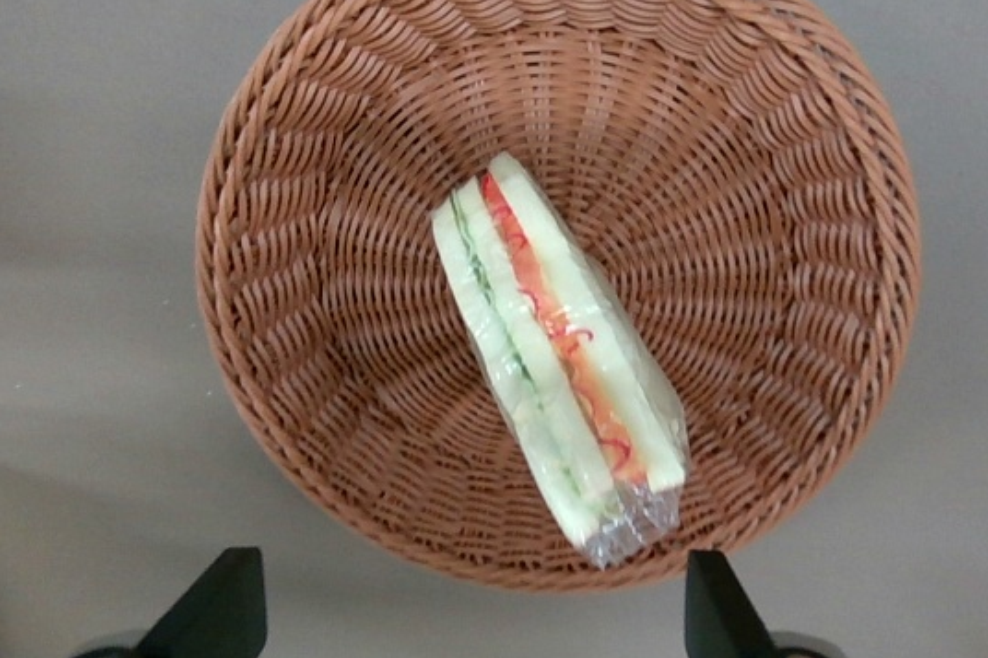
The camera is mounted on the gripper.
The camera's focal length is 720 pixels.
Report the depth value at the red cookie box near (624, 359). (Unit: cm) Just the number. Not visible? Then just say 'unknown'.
unknown
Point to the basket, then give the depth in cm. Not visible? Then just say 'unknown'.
(310, 155), 30.0 centimetres
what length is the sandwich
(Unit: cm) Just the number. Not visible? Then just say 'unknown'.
15.6
